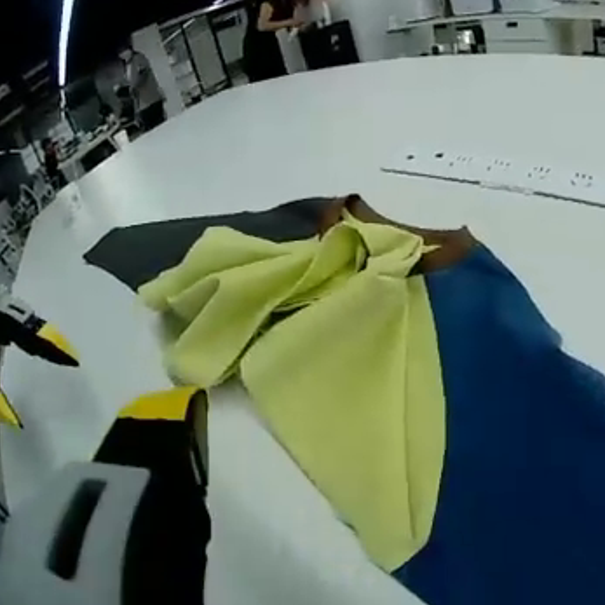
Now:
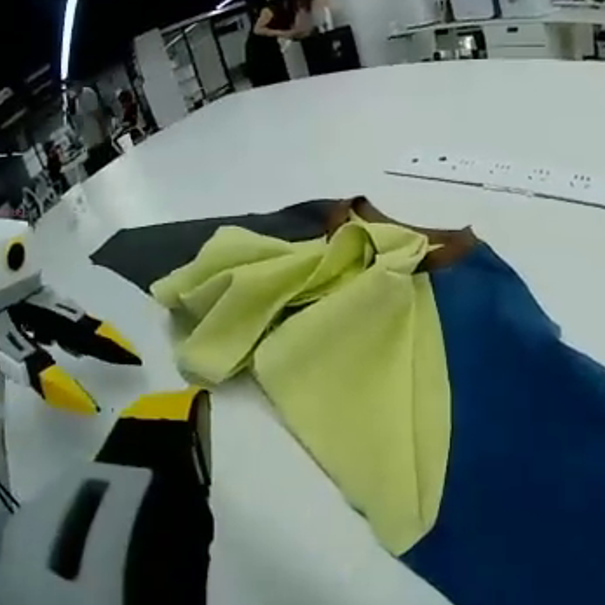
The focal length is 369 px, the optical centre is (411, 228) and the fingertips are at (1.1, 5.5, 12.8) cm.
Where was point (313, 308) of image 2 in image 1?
[302, 313]
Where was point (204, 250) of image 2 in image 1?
[192, 251]
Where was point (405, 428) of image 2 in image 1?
[397, 436]
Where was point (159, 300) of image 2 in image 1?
[148, 303]
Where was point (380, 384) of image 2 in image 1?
[372, 391]
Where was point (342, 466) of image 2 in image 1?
[331, 476]
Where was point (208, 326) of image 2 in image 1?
[196, 331]
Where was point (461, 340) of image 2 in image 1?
[456, 346]
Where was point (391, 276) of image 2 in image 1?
[384, 280]
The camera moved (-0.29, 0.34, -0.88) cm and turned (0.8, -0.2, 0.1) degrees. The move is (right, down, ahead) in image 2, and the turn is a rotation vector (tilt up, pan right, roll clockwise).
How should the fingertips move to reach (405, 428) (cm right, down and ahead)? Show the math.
Same point in image 1: (397, 436)
Lens distortion: too large to triangulate
Depth by eye ≈ 16.1 cm
Right of the camera ≈ -0.3 cm
Down from the camera ≈ 9.7 cm
From the fingertips = (right, down, depth) - fingertips = (-0.3, 9.7, 16.1) - (1.1, 5.5, 12.8) = (-1.4, 4.2, 3.3) cm
Between the fingers? no
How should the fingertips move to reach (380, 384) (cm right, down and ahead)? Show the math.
Same point in image 1: (372, 391)
Lens distortion: too large to triangulate
Depth by eye ≈ 18.8 cm
Right of the camera ≈ -1.6 cm
Down from the camera ≈ 8.5 cm
From the fingertips = (right, down, depth) - fingertips = (-1.6, 8.5, 18.8) - (1.1, 5.5, 12.8) = (-2.7, 3.0, 6.0) cm
Between the fingers? no
